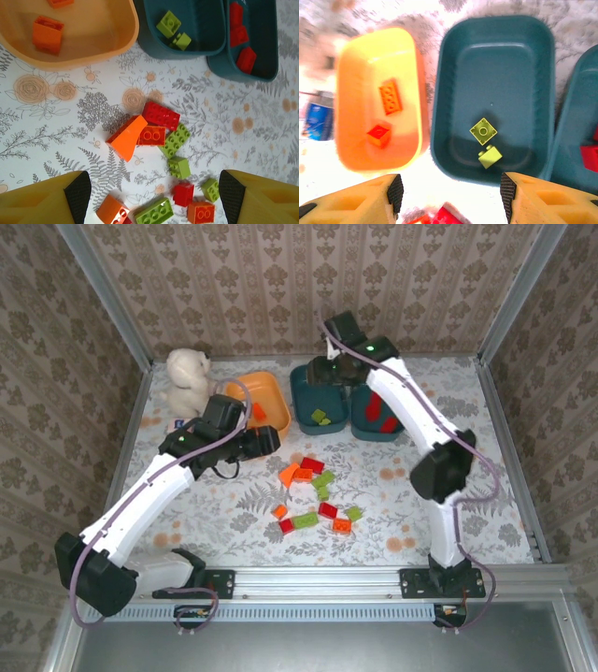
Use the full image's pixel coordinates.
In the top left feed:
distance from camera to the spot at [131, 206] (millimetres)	292
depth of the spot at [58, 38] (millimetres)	235
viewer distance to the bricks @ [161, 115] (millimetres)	306
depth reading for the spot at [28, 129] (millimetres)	238
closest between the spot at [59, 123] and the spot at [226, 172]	spot at [226, 172]
